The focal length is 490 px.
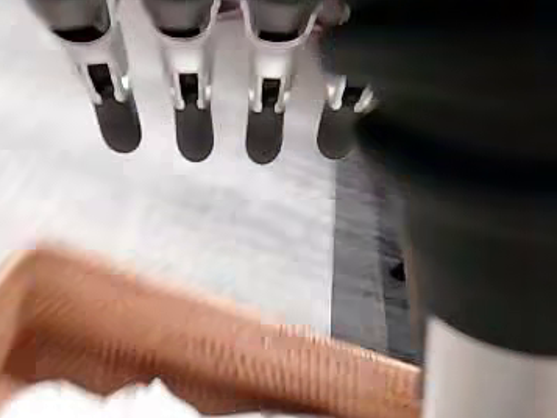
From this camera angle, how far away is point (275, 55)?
5.33 inches

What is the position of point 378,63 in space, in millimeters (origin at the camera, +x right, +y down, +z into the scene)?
(12, -18, 67)

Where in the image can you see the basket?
(189,336)

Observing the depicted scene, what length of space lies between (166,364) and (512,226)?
335mm

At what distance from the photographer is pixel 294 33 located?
12.6 centimetres

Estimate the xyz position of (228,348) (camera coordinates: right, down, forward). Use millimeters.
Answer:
(-37, 104, 352)

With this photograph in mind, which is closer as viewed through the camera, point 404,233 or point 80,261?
point 404,233

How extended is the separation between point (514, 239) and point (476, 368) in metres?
0.04

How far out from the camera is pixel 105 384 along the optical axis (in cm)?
35.7

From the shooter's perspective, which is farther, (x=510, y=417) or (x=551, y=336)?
(x=510, y=417)

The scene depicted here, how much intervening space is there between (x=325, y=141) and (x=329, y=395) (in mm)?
264

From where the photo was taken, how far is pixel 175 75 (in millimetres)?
158

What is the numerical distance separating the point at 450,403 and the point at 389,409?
0.29 meters

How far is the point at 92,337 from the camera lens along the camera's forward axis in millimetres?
349

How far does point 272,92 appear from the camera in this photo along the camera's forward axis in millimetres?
156

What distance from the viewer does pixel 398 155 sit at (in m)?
0.07

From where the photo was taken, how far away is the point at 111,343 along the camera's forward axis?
350mm

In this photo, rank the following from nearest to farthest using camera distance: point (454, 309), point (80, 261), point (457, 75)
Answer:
point (457, 75), point (454, 309), point (80, 261)
